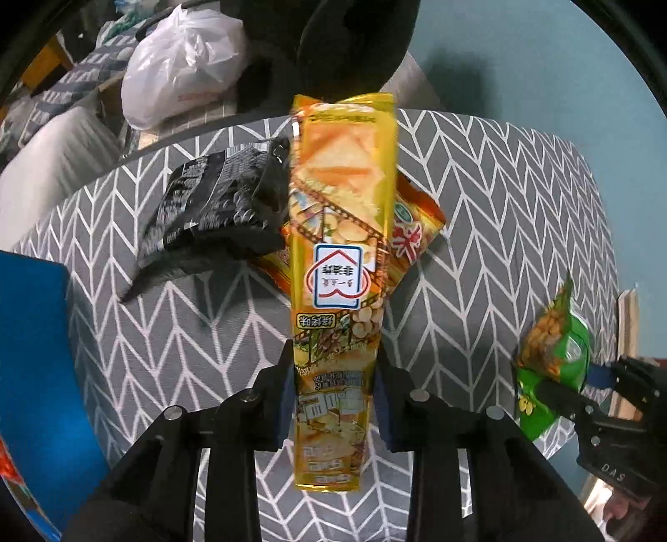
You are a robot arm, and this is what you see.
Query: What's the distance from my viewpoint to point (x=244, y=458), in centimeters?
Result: 5
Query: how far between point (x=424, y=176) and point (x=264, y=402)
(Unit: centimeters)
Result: 17
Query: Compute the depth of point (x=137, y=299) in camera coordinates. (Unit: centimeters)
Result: 14
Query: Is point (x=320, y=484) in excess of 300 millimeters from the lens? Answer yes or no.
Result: no
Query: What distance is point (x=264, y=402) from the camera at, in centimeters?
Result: 8
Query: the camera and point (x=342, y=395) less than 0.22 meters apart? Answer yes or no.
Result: yes
